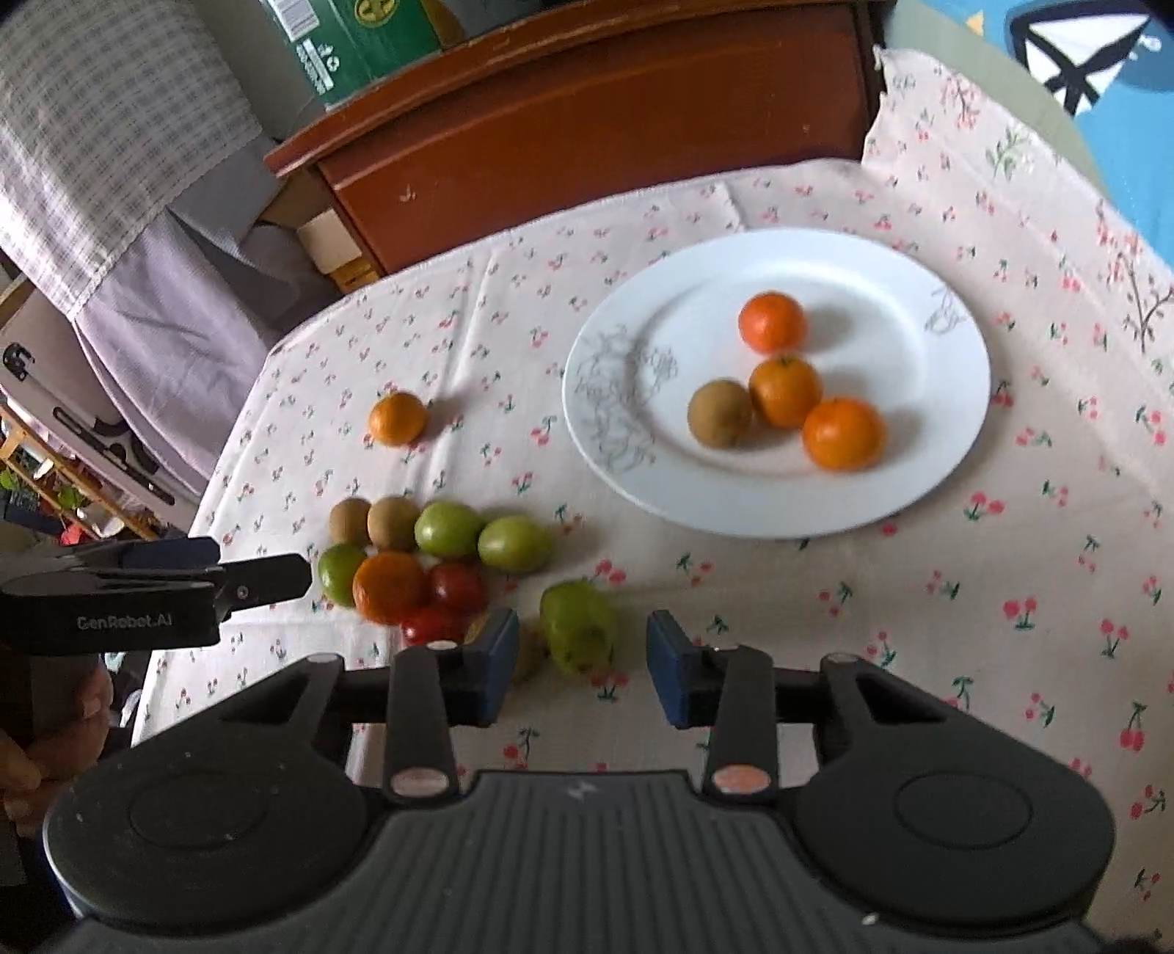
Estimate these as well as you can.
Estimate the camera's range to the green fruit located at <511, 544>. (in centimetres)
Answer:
approx. 21.7 centimetres
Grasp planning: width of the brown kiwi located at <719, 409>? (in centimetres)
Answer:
approx. 2.6 centimetres
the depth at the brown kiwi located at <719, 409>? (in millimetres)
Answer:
approx. 209 millimetres
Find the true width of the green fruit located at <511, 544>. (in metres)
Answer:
approx. 0.030 metres
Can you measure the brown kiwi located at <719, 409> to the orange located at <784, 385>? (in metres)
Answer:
approx. 0.028 metres
